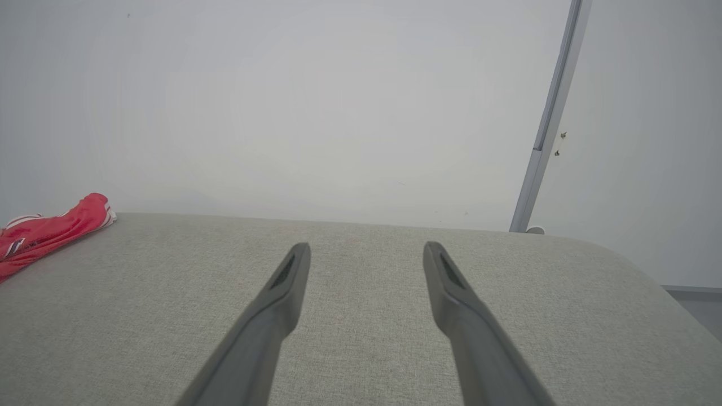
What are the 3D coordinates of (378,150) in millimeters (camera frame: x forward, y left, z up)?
(578, -39, 105)

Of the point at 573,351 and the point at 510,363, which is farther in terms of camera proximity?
the point at 573,351

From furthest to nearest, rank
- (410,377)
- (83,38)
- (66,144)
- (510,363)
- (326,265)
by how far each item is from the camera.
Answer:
(66,144) > (83,38) > (326,265) > (410,377) > (510,363)

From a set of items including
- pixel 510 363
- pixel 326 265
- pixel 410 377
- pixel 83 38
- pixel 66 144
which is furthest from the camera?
pixel 66 144

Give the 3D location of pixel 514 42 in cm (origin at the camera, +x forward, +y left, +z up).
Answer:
(47.8, -26.6, 27.7)

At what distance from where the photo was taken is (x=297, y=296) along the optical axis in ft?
0.289

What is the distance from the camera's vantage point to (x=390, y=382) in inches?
9.01

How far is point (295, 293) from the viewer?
0.087m

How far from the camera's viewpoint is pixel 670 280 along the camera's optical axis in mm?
722

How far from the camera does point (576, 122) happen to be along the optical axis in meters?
0.576

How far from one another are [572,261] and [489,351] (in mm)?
418

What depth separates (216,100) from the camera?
0.551 m

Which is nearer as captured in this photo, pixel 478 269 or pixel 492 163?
pixel 478 269

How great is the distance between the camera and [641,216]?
0.651 meters

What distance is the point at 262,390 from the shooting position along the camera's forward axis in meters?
0.064

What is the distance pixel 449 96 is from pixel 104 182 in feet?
2.634

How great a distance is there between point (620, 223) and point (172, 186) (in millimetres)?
1066

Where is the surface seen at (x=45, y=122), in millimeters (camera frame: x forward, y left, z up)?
(600, 708, 180)

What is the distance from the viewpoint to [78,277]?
34.4 centimetres

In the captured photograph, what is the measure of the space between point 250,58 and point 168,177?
1.105ft

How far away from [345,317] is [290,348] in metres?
0.059

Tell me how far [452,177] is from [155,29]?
63.5cm

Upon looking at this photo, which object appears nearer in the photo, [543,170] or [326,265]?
[326,265]
